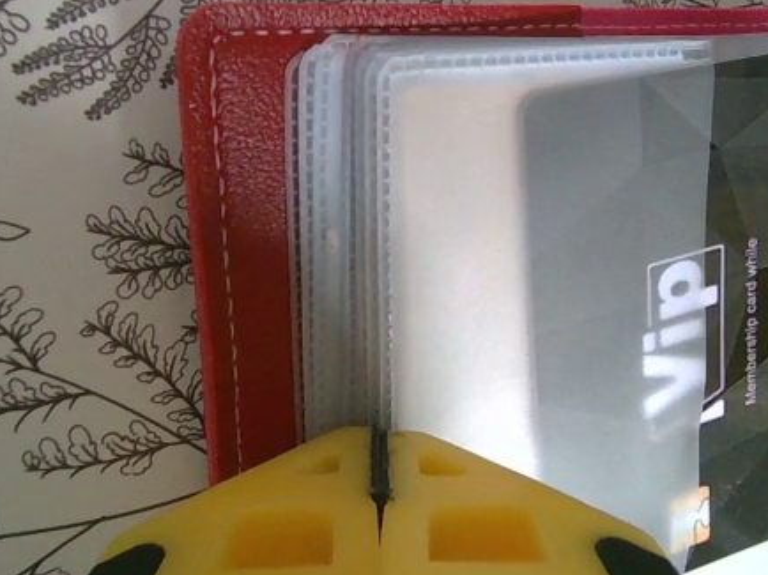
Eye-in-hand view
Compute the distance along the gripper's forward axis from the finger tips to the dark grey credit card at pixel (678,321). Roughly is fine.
Still 2 centimeters.
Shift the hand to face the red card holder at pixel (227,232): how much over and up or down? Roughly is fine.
Go 2 centimeters to the left and 3 centimeters up.
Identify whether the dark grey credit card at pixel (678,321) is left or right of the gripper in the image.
I'm going with right.
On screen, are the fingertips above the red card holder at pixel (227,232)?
No.
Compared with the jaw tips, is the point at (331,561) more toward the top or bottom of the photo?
The point at (331,561) is nearer the bottom of the photo than the jaw tips.
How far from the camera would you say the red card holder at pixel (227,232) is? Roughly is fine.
Roughly 8 centimeters from the viewpoint.
